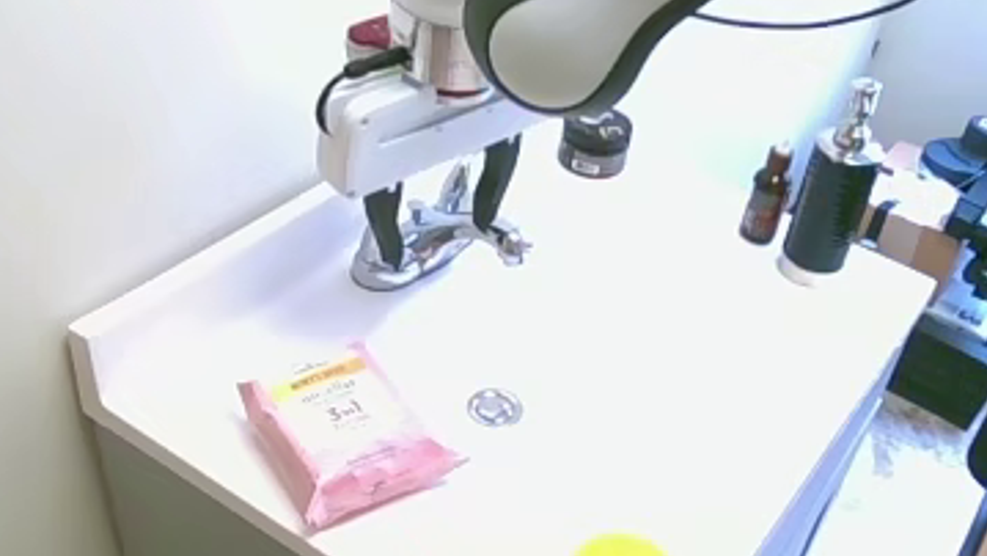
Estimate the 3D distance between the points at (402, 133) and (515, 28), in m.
0.188
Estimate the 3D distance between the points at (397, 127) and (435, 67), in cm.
5.4
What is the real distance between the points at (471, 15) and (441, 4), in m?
0.089
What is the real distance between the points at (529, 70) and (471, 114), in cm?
19.6
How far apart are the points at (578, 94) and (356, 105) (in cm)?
18.0
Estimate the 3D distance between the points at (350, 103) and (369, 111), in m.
0.013
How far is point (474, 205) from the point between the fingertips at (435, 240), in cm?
4.4
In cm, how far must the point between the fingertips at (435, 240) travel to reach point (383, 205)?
9.3
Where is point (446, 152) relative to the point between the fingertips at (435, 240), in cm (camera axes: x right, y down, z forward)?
1.9, -5.1, -9.4
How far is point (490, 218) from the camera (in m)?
0.885
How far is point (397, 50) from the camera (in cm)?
71.0
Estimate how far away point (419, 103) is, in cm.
72.9
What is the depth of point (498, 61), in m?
0.587
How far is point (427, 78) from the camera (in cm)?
71.2
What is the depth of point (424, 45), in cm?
69.4
